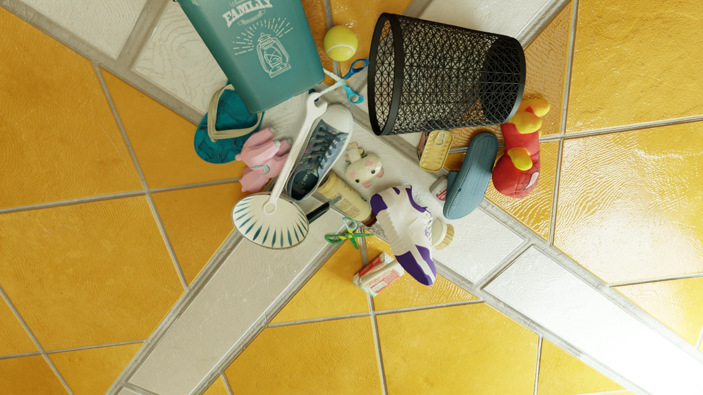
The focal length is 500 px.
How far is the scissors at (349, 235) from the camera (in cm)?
122.0
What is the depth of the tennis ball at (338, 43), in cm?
95.8
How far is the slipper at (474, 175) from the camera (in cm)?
112.7
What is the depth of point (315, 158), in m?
1.03
